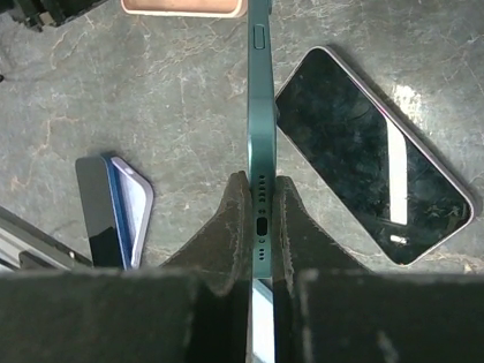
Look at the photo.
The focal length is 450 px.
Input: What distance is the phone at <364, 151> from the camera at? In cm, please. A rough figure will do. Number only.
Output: 29
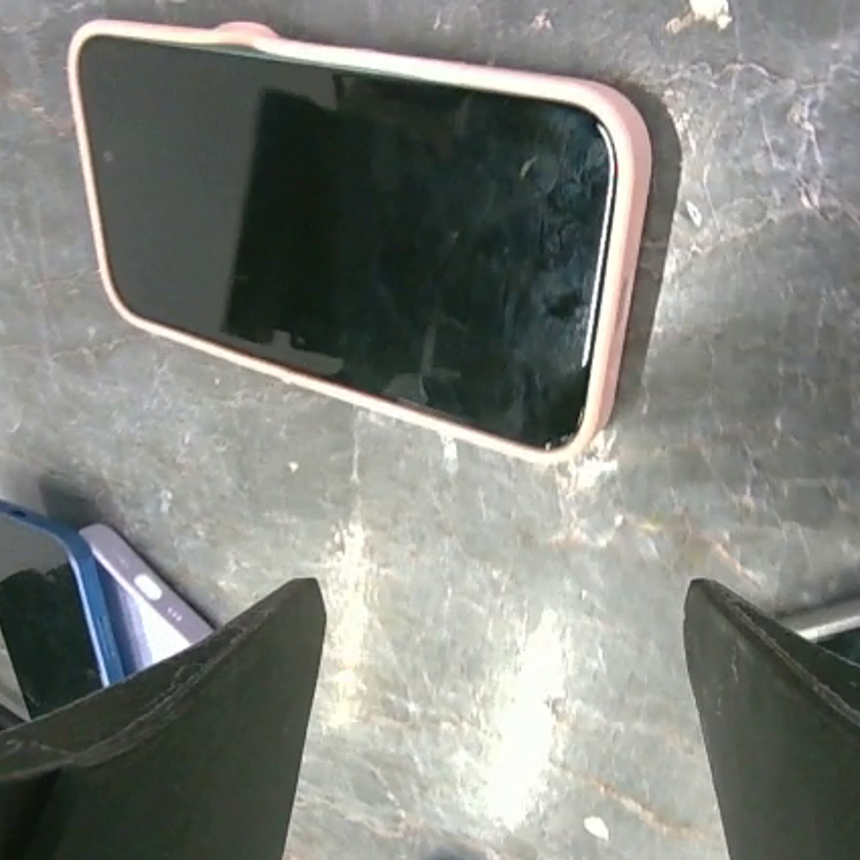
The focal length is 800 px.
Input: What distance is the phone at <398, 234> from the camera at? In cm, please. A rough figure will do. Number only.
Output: 17
